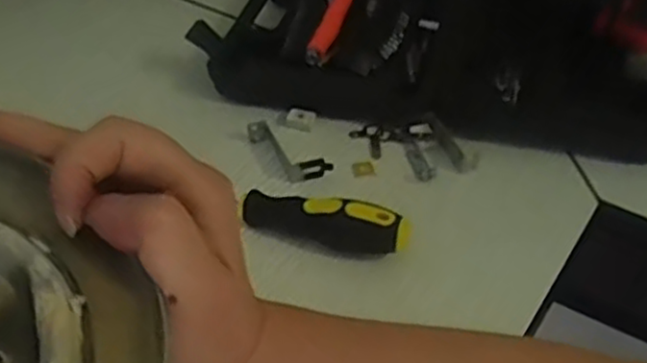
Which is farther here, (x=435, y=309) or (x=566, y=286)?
(x=566, y=286)

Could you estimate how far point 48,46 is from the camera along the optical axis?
2.063 feet

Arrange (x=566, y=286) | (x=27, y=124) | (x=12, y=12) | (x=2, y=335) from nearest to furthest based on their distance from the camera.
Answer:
(x=2, y=335) < (x=27, y=124) < (x=566, y=286) < (x=12, y=12)

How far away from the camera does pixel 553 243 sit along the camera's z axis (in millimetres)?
465

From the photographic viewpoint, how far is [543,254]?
457 mm

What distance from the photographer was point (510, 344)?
342mm

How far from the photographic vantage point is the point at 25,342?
0.737 feet

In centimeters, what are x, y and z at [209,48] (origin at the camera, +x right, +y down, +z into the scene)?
(-8.5, -9.9, 55.9)

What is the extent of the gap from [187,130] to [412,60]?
17.9 centimetres

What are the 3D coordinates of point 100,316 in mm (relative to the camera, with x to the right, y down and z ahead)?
(-72, 44, 238)

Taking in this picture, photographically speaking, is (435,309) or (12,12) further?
(12,12)

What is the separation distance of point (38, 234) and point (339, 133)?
1.014 ft

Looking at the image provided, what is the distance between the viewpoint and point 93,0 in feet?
2.207

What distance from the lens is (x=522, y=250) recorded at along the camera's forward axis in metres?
0.456

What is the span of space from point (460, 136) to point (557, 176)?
0.235ft

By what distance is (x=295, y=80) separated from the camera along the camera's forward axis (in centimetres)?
55.0

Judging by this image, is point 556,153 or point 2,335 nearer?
point 2,335

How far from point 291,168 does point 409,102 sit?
10.7 centimetres

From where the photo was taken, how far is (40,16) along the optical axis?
2.160 feet

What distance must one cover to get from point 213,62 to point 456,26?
194 mm

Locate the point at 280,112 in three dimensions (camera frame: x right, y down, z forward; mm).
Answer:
(-31, -50, 543)

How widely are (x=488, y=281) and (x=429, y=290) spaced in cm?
4.0

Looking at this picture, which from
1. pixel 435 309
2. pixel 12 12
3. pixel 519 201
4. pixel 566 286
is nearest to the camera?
pixel 435 309
